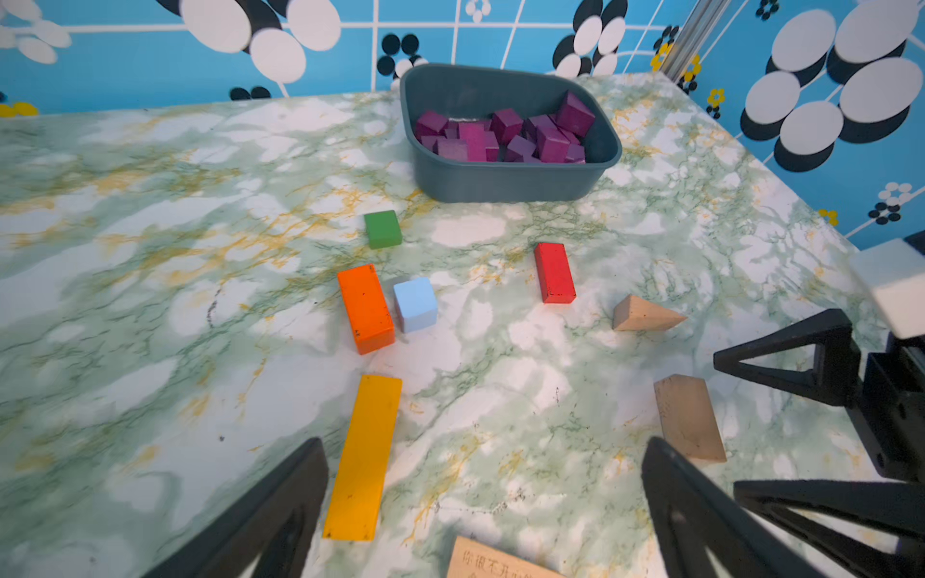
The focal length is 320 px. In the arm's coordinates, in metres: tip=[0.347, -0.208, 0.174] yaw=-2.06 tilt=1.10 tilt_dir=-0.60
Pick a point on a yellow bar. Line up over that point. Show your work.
Yellow bar: pixel (363, 455)
Where the gripper would land: (429, 489)
Offset right in the picture ~ -0.046 m
Offset up in the picture ~ 0.016 m
Picture right, in the arm's axes = (cos(yaw), sin(yaw)) = (cos(-2.06), sin(-2.06)) = (-0.470, -0.883)
Picture up, in the arm's axes = (-sin(yaw), cos(yaw)) = (0.883, -0.470)
Move = offset right * picture right + offset up * picture up = -0.046 * (-0.470, -0.883) + 0.016 * (0.883, -0.470) = (0.036, 0.033) m
Target = tip + move = (0.347, -0.208) + (0.036, 0.033) = (0.383, -0.175) m
Distance to move = sqrt(0.036**2 + 0.033**2) = 0.049 m
Lined up before moving (within 0.02 m)? 0.049 >= 0.02, so no
